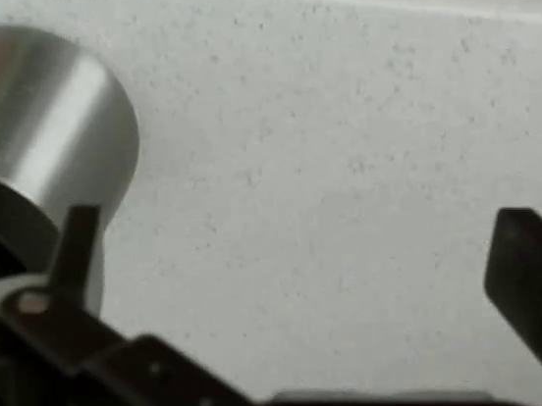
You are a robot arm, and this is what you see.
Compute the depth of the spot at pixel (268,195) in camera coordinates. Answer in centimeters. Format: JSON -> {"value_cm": 44.3}
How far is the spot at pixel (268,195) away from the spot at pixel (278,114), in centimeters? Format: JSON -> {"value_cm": 5.7}
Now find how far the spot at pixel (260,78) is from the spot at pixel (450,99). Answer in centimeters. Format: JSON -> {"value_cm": 10.1}
